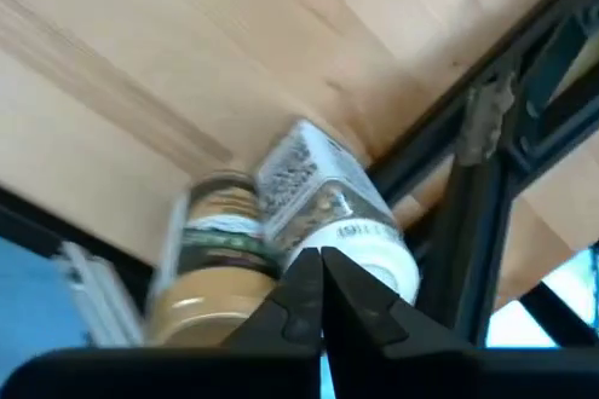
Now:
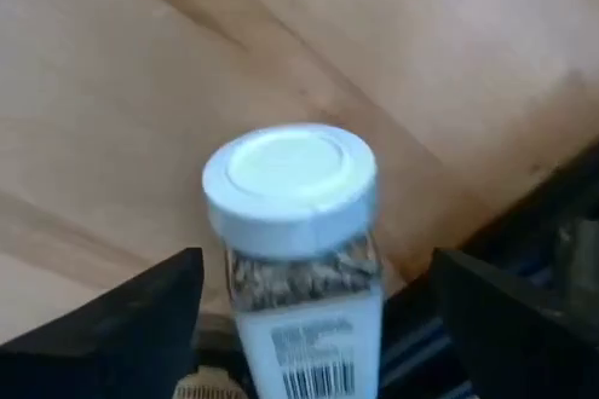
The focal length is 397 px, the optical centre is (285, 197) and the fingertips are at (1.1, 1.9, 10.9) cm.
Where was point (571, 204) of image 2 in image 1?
[476, 79]
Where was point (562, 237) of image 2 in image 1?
[470, 99]
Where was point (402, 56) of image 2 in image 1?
out of view
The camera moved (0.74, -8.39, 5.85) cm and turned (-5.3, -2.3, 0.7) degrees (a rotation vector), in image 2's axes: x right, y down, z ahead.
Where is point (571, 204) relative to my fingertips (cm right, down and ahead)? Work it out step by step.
Same point in image 1: (476, 79)
Lens distortion: small
Corrected for the turn = (476, 79) rotated by (5.3, 2.3, -0.7) degrees = (501, 32)
Shift in y = 32 - 204 = -172 px
Pixels from centre = 32 - 197 = -165 px
Depth = (focal length · move down - pixels from centre · move ahead) / shift = (397 · (-8.39) - (-165) · 5.85) / (-172) = (-3330.83 - (-965.25)) / (-172) = -2365.58 / (-172) = 13.8 cm
Right of the camera = (x - centre x) · depth / focal length = (571 - 285) · 13.8 / 397 = 9.9 cm
Down from the camera = (y - centre y) · depth / focal length = (204 - 197) · 13.8 / 397 = 0.2 cm
Offset = (right, down, depth) - fingertips = (9.9, 0.2, 13.8) - (1.1, 1.9, 10.9) = (8.8, -1.7, 2.9) cm
Between the fingers? no
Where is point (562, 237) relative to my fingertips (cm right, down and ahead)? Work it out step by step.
Same point in image 1: (470, 99)
Lens distortion: small
Corrected for the turn = (470, 99) rotated by (5.3, 2.3, -0.7) degrees = (494, 54)
Shift in y = 54 - 237 = -183 px
Pixels from centre = 54 - 197 = -143 px
Depth = (focal length · move down - pixels from centre · move ahead) / shift = (397 · (-8.39) - (-143) · 5.85) / (-183) = (-3330.83 - (-836.55)) / (-183) = -2494.28 / (-183) = 13.6 cm
Right of the camera = (x - centre x) · depth / focal length = (562 - 285) · 13.6 / 397 = 9.5 cm
Down from the camera = (y - centre y) · depth / focal length = (237 - 197) · 13.6 / 397 = 1.4 cm
Offset = (right, down, depth) - fingertips = (9.5, 1.4, 13.6) - (1.1, 1.9, 10.9) = (8.4, -0.5, 2.7) cm
Between the fingers? no
